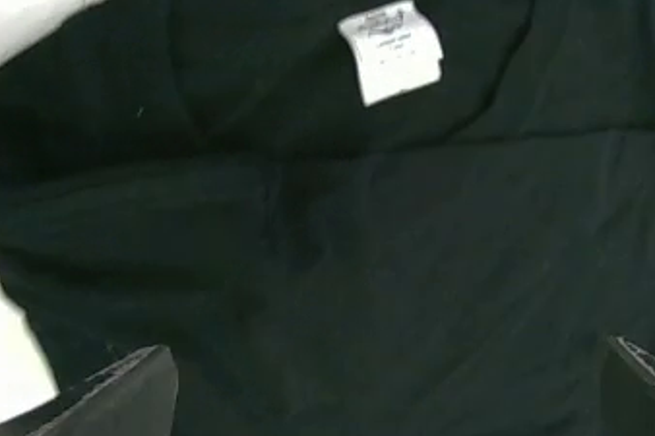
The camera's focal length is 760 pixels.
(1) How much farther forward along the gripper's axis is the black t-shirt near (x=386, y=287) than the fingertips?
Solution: 10.7 cm
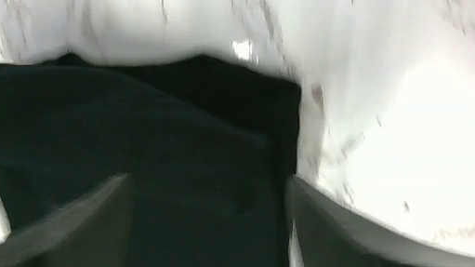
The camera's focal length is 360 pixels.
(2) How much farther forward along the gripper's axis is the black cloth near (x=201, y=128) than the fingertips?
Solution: 7.8 cm
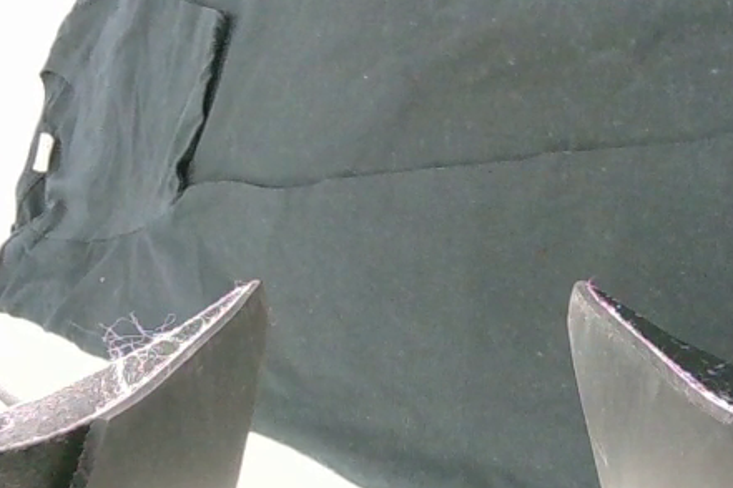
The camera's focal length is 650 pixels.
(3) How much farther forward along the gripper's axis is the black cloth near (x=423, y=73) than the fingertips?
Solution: 14.5 cm
